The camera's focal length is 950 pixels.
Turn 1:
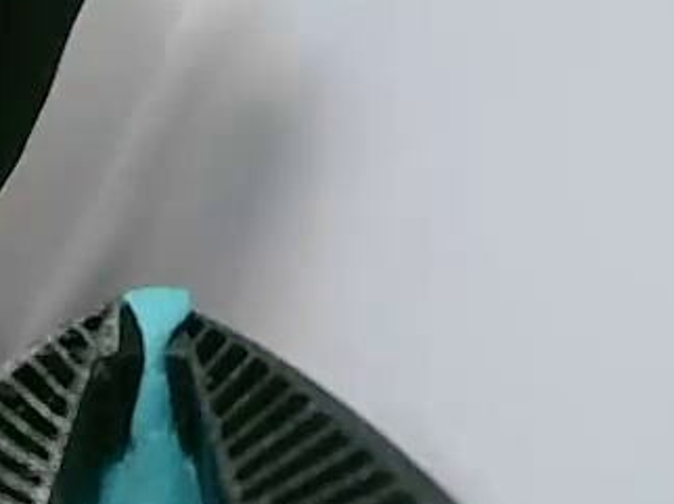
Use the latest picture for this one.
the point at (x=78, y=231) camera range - 1.218 m
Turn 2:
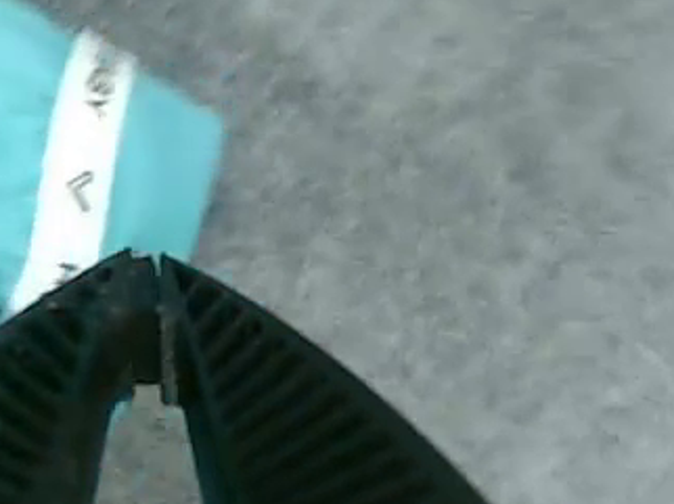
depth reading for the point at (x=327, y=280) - 0.239 m
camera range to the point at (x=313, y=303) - 0.238 m
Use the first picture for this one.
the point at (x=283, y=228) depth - 0.857 m
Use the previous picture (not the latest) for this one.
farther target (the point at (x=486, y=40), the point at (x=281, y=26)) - The point at (x=281, y=26)
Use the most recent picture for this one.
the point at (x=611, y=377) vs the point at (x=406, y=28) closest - The point at (x=406, y=28)
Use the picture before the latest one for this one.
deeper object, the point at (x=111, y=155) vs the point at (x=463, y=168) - The point at (x=111, y=155)
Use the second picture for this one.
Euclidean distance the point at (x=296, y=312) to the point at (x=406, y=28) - 0.075 m
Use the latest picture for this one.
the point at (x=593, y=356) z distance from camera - 0.284 m
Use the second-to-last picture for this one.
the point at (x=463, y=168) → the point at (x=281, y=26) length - 0.370 m
